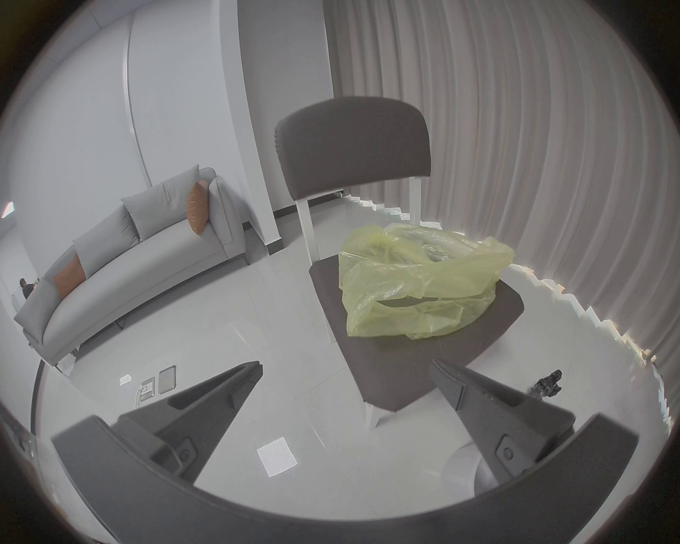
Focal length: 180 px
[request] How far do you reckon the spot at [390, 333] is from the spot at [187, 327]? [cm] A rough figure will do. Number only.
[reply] 118
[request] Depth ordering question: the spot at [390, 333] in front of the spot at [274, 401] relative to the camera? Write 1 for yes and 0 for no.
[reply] 1
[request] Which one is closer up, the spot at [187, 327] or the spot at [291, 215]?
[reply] spot at [187, 327]
